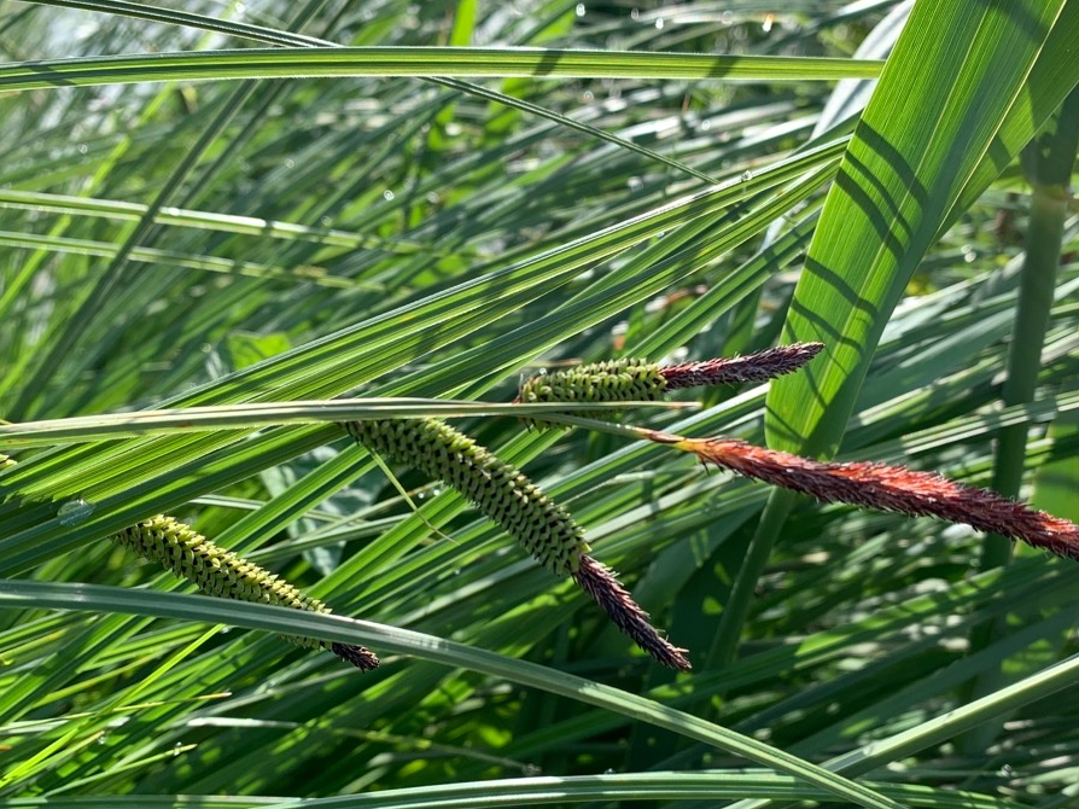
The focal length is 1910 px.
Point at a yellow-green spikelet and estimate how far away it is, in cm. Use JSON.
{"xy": [479, 484], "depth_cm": 18.9}
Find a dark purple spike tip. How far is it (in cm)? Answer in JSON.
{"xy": [628, 613], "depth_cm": 17.4}
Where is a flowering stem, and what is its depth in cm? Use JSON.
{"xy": [940, 506], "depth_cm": 15.8}
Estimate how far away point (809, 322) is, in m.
0.220
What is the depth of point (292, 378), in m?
0.193
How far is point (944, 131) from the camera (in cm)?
20.1
